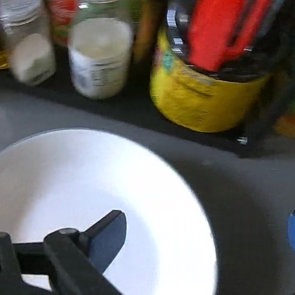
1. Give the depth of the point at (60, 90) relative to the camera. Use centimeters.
Approx. 31.2 centimeters.
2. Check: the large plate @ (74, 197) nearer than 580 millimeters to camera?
Yes.
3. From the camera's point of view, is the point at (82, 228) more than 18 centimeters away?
Yes.
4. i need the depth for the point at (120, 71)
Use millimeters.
Approx. 283 millimeters.
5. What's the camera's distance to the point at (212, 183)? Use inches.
Approx. 11.7 inches.
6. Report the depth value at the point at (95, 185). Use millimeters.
Approx. 272 millimeters.
